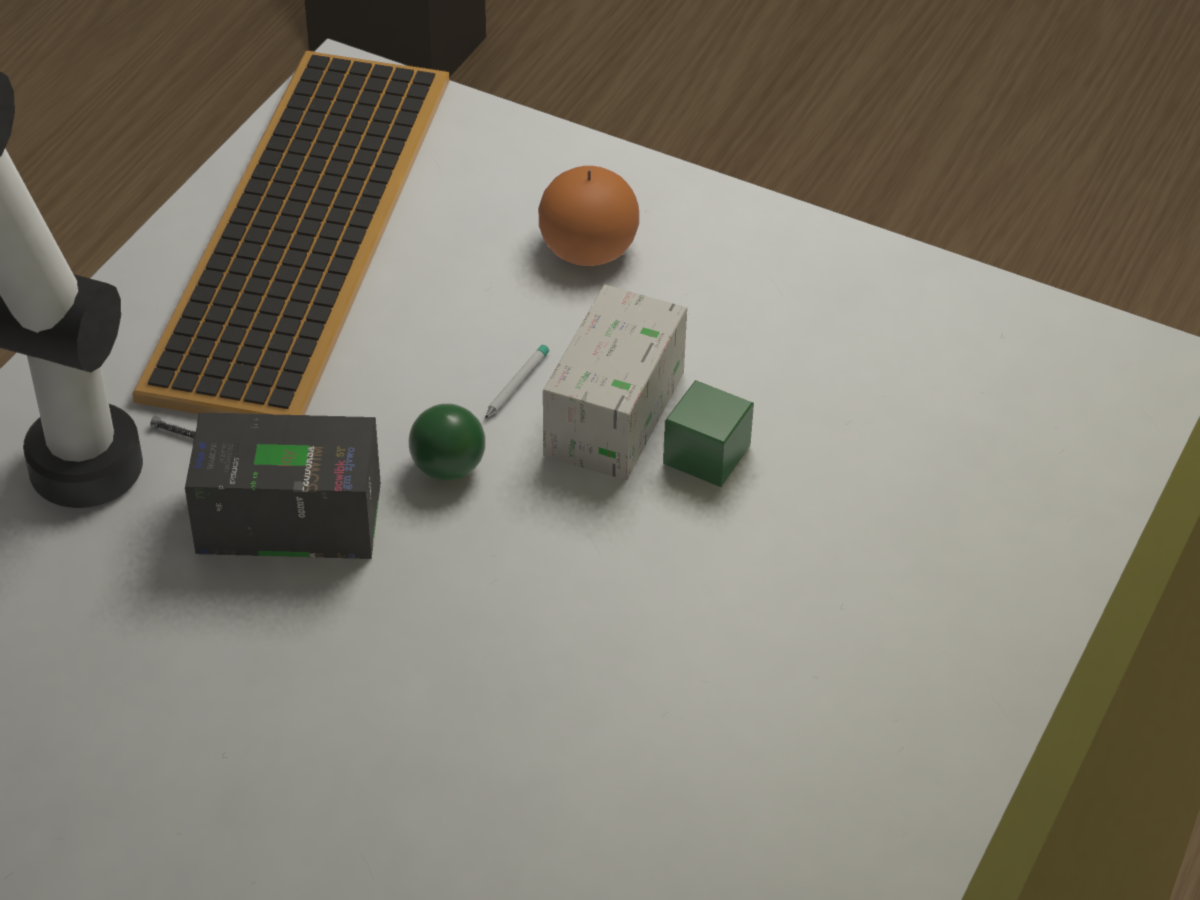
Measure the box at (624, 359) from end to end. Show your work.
Actual size ≈ 14.1 cm
Opposite edges: (570, 463), (656, 299)
Size in the image = sqrt((656 - 570)^2 + (463 - 299)^2) = 185 px
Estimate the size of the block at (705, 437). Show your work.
Actual size ≈ 6.6 cm
Opposite edges: (691, 474), (724, 391)
Size in the image = sqrt((724 - 691)^2 + (474 - 391)^2) = 89 px
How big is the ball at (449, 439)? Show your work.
Actual size ≈ 5.5 cm
Opposite edges: (420, 469), (473, 415)
Size in the image = sqrt((473 - 420)^2 + (469 - 415)^2) = 76 px
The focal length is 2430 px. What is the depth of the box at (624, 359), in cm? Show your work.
Depth = focal length * actual size / size in the image = 2430 * 14.1 / 185 = 185.2 cm
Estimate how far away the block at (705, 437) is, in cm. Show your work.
Depth = focal length * actual size / size in the image = 2430 * 6.6 / 89 = 180.2 cm
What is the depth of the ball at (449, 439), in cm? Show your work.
Depth = focal length * actual size / size in the image = 2430 * 5.5 / 76 = 175.9 cm
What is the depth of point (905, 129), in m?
3.462
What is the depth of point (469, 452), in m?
1.761
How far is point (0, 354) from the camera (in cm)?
312.5
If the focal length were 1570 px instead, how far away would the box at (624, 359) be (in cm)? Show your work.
Depth = focal length * actual size / size in the image = 1570 * 14.1 / 185 = 119.7 cm
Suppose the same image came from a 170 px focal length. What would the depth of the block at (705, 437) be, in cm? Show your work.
Depth = focal length * actual size / size in the image = 170 * 6.6 / 89 = 12.6 cm
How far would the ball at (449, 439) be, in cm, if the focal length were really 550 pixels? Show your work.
Depth = focal length * actual size / size in the image = 550 * 5.5 / 76 = 39.8 cm
